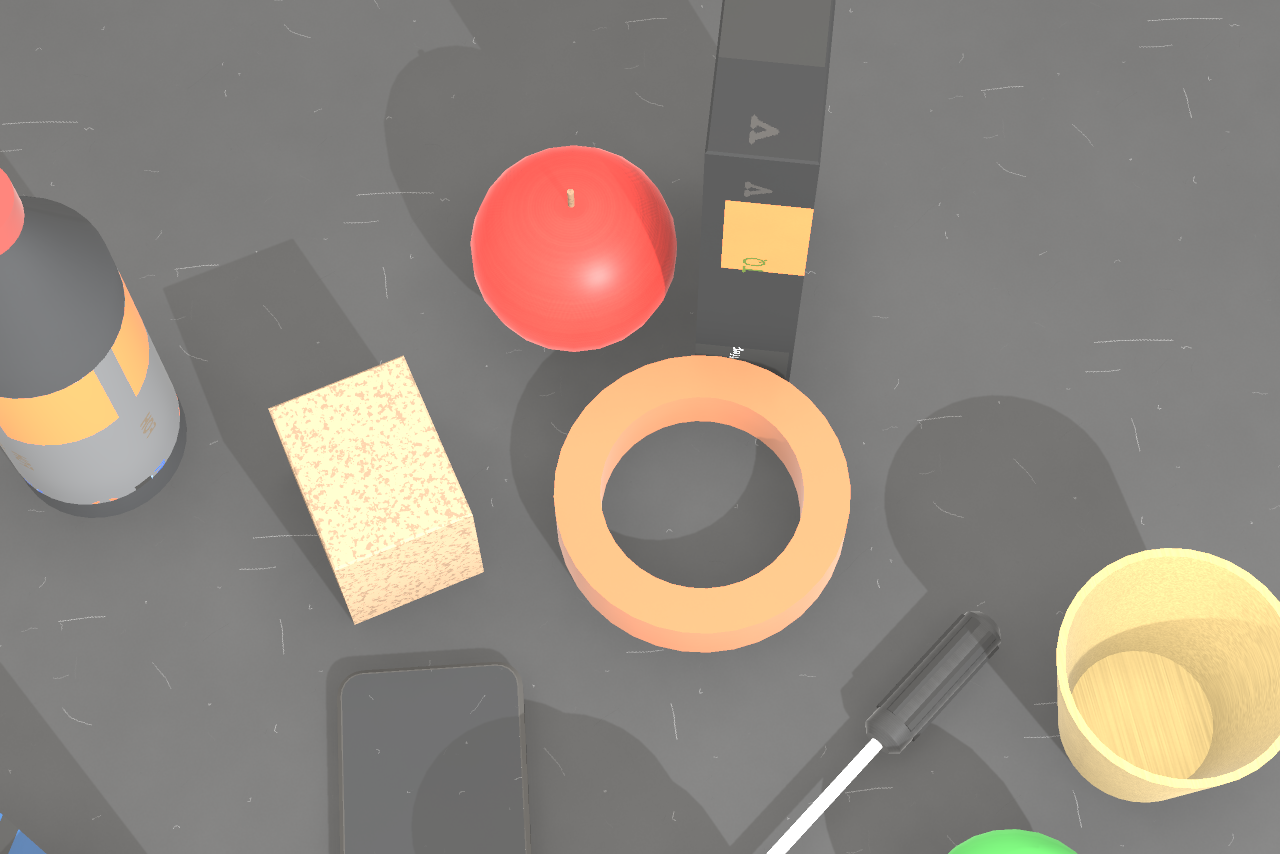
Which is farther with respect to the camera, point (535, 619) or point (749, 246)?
point (535, 619)

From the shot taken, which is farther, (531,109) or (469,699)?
(531,109)

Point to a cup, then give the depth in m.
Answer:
(1169, 675), 0.876 m

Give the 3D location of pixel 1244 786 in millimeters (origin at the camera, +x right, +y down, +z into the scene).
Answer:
(220, 131, 864)

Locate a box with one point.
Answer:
(761, 177)

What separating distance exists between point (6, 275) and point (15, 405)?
2.52 inches

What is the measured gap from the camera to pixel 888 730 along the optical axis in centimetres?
85.4

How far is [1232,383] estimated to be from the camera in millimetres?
924

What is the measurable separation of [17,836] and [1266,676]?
1.387 ft

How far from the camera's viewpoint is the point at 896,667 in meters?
0.881

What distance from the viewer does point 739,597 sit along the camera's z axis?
0.866 metres

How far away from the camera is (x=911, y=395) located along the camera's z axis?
3.026 ft

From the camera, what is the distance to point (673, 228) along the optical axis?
0.901m

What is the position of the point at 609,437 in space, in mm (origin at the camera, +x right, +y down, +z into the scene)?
(-11, 4, 890)

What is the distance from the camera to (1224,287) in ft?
3.082

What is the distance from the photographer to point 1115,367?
927mm

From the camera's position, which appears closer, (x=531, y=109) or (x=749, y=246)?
(x=749, y=246)

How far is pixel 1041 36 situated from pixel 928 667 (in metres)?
0.284

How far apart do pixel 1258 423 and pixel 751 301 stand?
0.700ft
